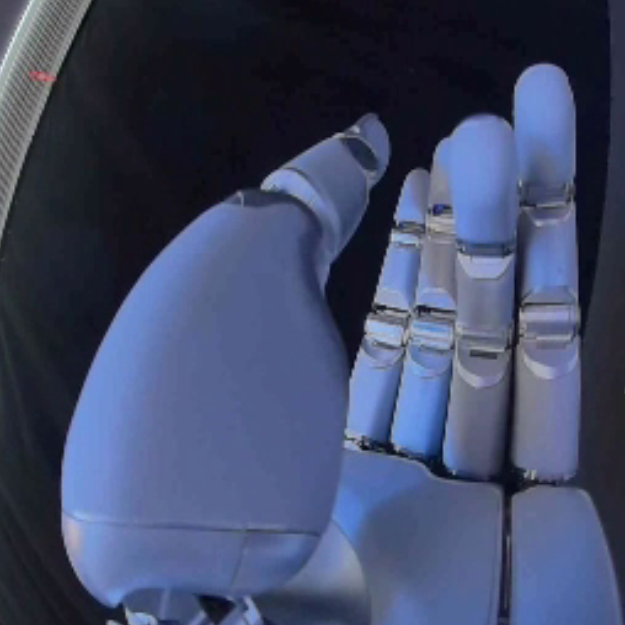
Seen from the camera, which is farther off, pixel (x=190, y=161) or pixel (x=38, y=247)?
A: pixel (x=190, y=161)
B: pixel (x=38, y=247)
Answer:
B
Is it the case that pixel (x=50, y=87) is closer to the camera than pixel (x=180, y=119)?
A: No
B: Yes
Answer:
A
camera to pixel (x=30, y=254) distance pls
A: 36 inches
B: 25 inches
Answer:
A
